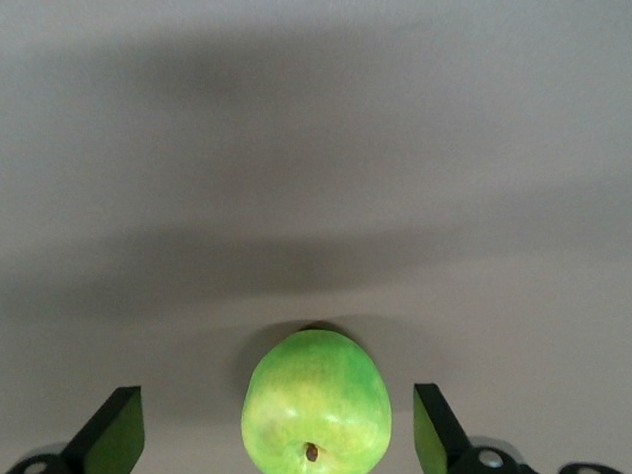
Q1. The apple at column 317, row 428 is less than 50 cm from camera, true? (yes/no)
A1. yes

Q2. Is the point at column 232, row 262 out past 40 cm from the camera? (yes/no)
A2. no

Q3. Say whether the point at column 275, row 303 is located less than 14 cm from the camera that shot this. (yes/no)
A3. no

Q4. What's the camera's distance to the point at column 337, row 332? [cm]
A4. 27.4 cm

